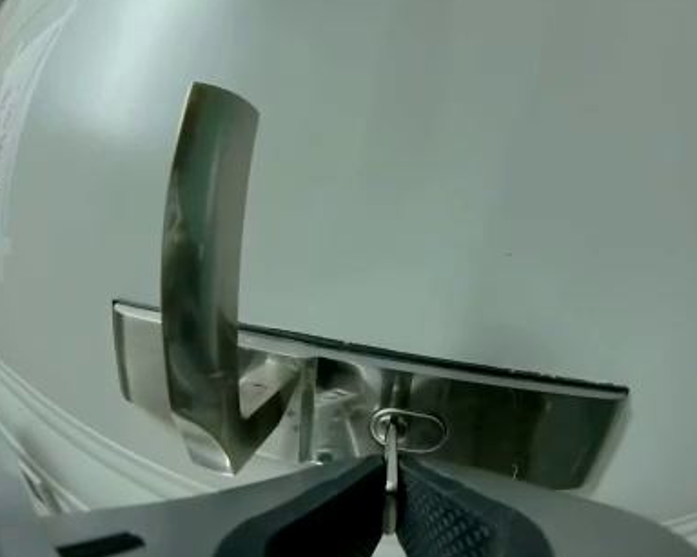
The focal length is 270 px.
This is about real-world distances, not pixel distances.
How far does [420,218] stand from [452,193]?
0.76 inches

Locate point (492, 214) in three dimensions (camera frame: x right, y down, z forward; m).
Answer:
(0.065, -0.031, 0.116)

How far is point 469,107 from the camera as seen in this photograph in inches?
4.63

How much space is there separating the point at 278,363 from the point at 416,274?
0.258ft

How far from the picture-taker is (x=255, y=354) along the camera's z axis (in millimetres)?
132

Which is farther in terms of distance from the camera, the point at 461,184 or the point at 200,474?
the point at 200,474

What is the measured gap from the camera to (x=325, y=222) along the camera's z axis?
133mm

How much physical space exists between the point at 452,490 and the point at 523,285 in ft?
0.314

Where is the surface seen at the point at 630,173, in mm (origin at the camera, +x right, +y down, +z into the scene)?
(144, -64, 98)

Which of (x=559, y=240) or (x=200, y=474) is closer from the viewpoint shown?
(x=559, y=240)

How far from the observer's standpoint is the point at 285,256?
0.137m

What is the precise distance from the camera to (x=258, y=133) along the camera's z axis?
14.0cm

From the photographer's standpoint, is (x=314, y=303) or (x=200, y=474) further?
(x=200, y=474)

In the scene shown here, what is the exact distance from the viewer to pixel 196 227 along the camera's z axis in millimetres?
76

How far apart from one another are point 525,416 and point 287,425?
0.408 feet

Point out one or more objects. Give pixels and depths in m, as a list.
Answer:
- plate (541, 425): 0.105 m
- handle (209, 291): 0.080 m
- oval keyhole (409, 429): 0.123 m

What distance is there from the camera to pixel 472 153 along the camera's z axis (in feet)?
0.386

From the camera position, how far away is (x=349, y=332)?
0.131 meters
